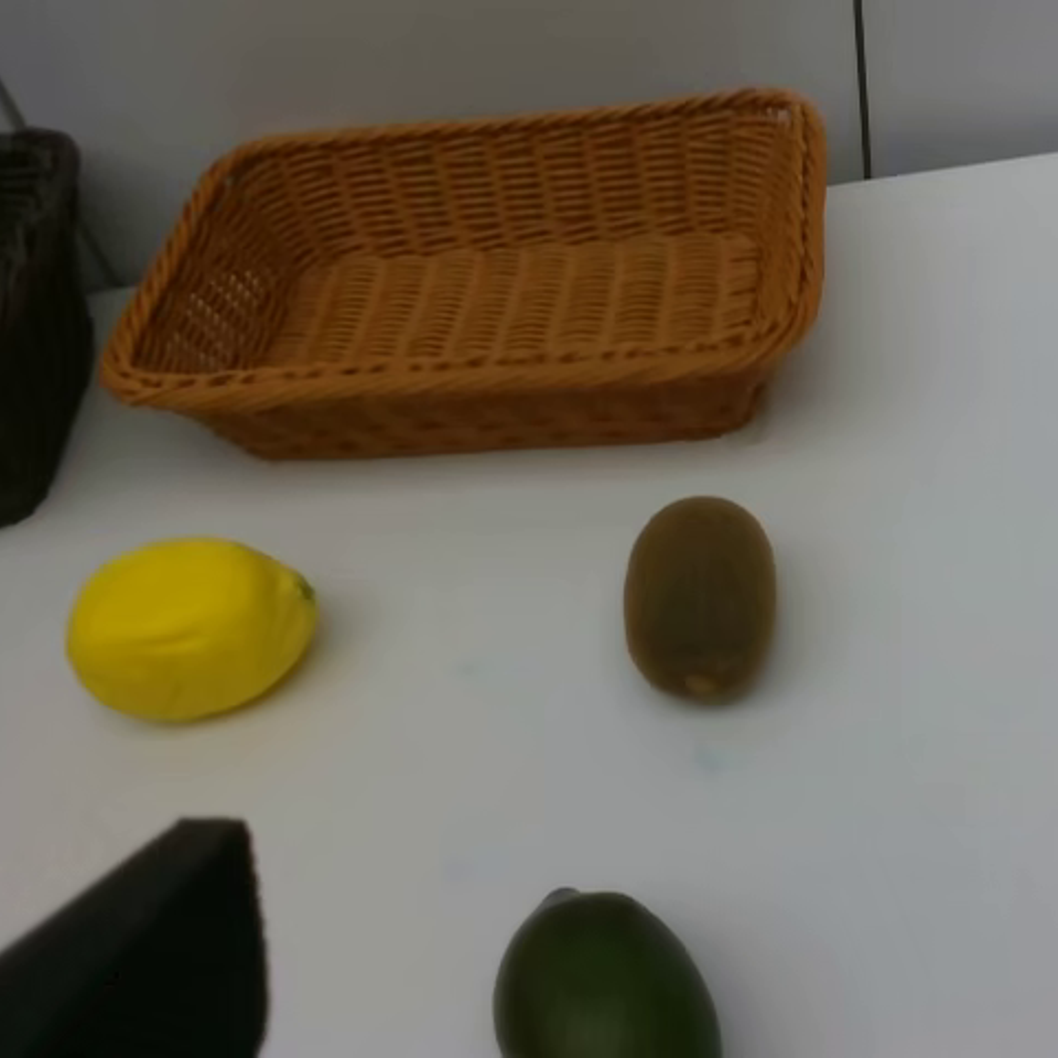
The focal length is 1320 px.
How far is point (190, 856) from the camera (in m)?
0.107
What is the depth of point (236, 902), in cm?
11.4
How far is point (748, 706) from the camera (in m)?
0.457
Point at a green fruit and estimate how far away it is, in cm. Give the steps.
Position in the image: (609, 988)
Edge pixels: (499, 973), (699, 973)
Apparent span = 699 - 499 = 200 px
Actual span ≈ 5.4 cm
Distance = focal length · actual span / apparent span = 1320 · 5.4 / 200 = 35.6 cm
